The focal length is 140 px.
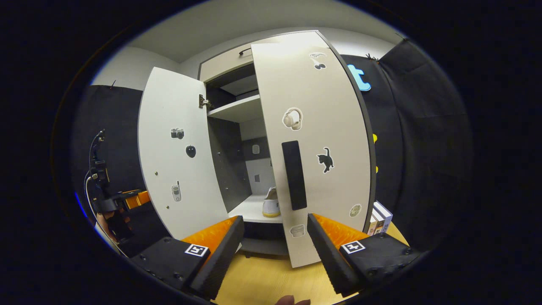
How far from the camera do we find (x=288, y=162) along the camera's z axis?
0.31 metres

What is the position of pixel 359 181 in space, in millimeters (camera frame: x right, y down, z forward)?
(234, 78, 306)

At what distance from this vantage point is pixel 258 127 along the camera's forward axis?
0.69 meters

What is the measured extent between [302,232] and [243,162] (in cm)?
48.8

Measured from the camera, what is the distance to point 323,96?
0.30m

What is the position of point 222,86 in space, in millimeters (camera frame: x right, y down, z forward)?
(-219, -346, 500)

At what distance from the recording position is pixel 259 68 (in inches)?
12.34

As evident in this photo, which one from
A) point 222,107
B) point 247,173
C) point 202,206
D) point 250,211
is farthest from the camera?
point 247,173

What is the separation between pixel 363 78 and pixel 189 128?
115.8 cm

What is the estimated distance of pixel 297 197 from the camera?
1.032ft

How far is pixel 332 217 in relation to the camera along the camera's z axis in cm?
32.0

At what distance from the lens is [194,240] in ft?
0.26

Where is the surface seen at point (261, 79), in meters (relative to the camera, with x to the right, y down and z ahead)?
(-0.029, -0.236, 0.314)

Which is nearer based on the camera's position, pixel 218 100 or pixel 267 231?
pixel 218 100

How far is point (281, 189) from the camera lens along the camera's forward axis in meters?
0.33

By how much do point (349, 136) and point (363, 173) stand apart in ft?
0.40

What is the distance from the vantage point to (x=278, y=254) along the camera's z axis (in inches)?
15.40

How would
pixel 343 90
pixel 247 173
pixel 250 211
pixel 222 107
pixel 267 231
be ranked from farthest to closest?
1. pixel 247 173
2. pixel 267 231
3. pixel 250 211
4. pixel 222 107
5. pixel 343 90

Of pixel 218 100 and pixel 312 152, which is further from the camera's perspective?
pixel 218 100

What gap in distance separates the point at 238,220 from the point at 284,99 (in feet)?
1.01

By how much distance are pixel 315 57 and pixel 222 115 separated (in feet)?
1.35

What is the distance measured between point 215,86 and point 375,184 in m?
0.70
